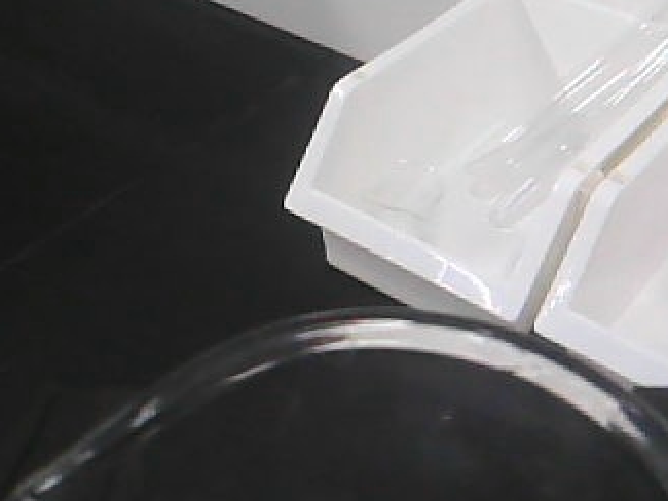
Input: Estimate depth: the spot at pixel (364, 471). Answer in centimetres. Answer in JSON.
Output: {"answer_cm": 10.4}
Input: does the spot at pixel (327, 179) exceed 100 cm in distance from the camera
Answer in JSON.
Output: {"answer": false}
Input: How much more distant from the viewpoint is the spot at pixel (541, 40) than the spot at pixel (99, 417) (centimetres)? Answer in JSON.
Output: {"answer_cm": 58.4}
